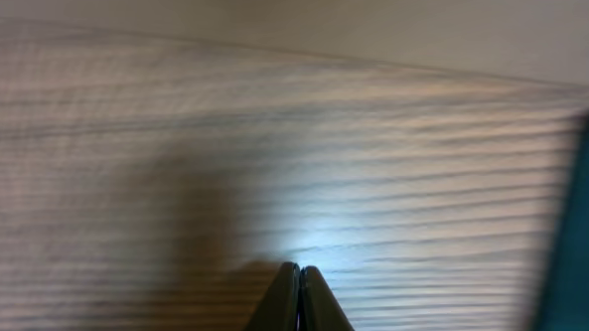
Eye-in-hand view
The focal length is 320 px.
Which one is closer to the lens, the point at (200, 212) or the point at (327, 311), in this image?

the point at (327, 311)

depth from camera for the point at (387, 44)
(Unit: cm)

roughly 13.7 cm

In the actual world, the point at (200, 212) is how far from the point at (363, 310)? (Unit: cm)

roughly 7.1 cm

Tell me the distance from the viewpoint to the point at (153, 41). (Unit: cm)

roughly 13.5 cm

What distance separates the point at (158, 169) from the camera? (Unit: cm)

roughly 12.3 cm

